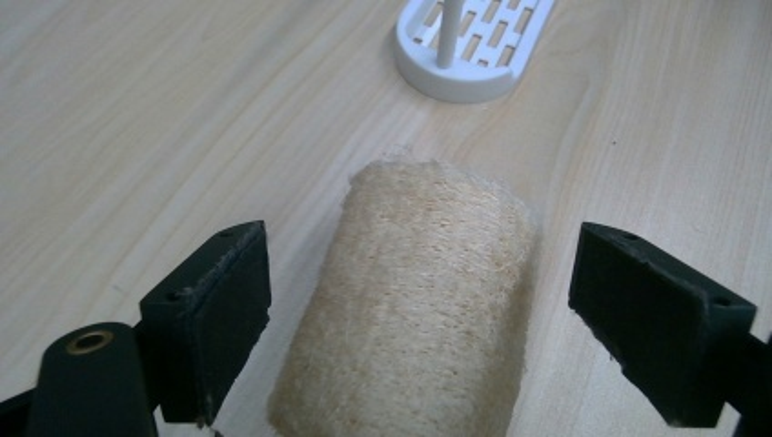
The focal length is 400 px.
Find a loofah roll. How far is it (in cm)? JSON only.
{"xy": [403, 365], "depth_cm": 8.6}
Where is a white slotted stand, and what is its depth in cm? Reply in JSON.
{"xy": [454, 33], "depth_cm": 16.3}
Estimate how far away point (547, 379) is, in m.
0.140
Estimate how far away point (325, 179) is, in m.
0.175
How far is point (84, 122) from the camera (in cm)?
19.0
